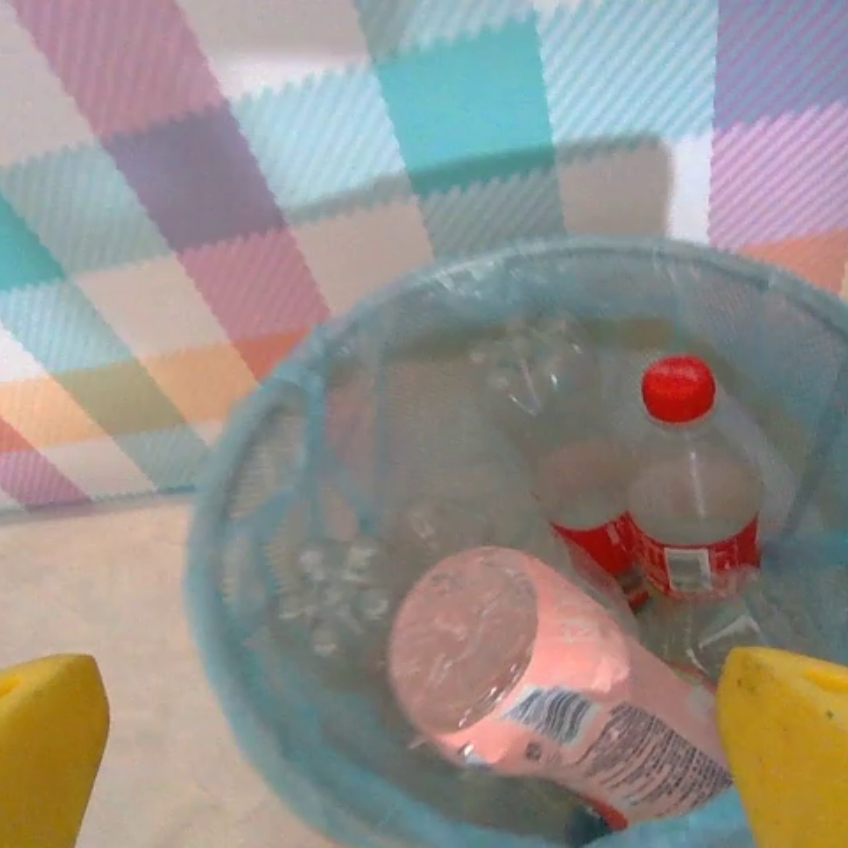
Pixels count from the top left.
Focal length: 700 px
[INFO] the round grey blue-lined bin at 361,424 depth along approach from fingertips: 23.7 centimeters
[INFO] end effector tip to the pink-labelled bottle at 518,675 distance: 10.5 centimeters
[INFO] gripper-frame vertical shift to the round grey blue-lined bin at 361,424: down: 7.7 centimeters
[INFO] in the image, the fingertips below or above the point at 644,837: above
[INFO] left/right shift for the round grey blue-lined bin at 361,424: left: 2.1 centimeters
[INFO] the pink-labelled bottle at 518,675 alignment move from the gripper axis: right: 3.1 centimeters / down: 7.1 centimeters
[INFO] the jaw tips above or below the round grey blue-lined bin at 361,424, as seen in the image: below
